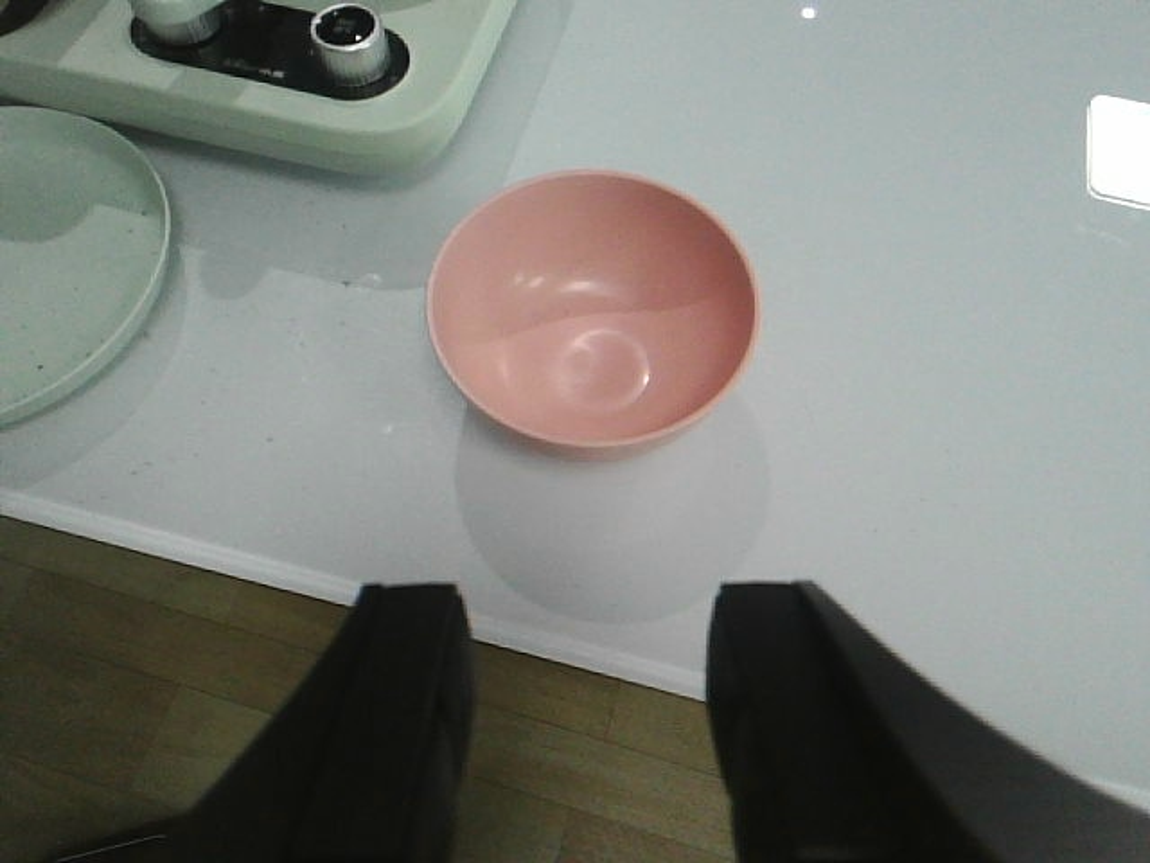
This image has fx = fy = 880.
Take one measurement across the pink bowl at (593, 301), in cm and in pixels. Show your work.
True size ≈ 13.1 cm
Edges: (447, 241), (735, 376)
Size in the image = √((735 − 447)² + (376 − 241)²) = 318 px
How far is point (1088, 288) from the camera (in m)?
0.434
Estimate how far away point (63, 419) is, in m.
0.392
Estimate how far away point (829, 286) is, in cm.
43.3
